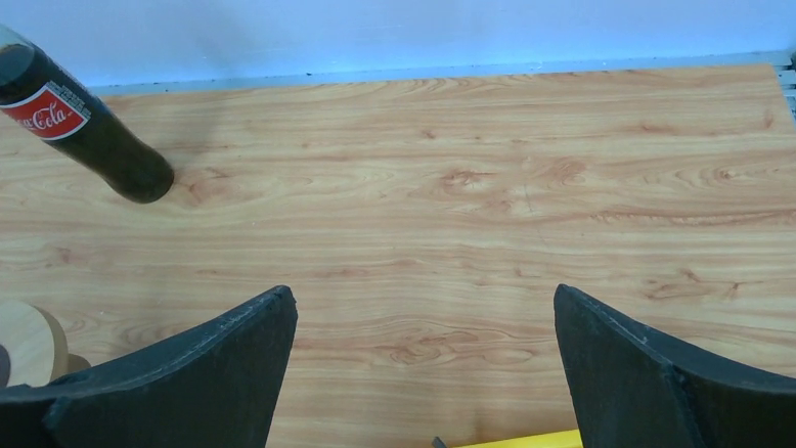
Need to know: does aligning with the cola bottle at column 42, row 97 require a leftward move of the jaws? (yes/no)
yes
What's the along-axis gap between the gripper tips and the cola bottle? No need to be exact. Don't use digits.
twenty-five centimetres
